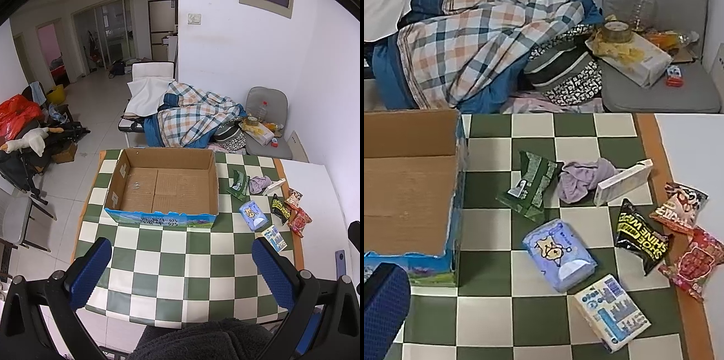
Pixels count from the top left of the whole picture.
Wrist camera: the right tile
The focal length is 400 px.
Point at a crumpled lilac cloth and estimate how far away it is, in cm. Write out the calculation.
Pixel: (582, 181)
Opposite edges: (556, 194), (604, 158)
Size in pixels = √((604 - 556)² + (194 - 158)²) = 60 px
Real size ≈ 9.6 cm
Depth = focal length × real size / size in pixels = 400 × 9.6 / 60 = 64.0 cm
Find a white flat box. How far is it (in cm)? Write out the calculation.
Pixel: (624, 182)
Opposite edges: (593, 200), (653, 167)
Size in pixels = √((653 - 593)² + (200 - 167)²) = 68 px
Real size ≈ 11.4 cm
Depth = focal length × real size / size in pixels = 400 × 11.4 / 68 = 67.1 cm
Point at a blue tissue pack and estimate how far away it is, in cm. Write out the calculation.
Pixel: (559, 255)
Opposite edges: (537, 269), (581, 240)
Size in pixels = √((581 - 537)² + (269 - 240)²) = 53 px
Real size ≈ 7.7 cm
Depth = focal length × real size / size in pixels = 400 × 7.7 / 53 = 58.1 cm
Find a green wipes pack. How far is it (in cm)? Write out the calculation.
Pixel: (528, 185)
Opposite edges: (519, 213), (545, 157)
Size in pixels = √((545 - 519)² + (213 - 157)²) = 62 px
Real size ≈ 10.2 cm
Depth = focal length × real size / size in pixels = 400 × 10.2 / 62 = 65.8 cm
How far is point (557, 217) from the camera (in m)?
0.63
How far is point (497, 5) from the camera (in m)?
1.24
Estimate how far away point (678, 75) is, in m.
1.28
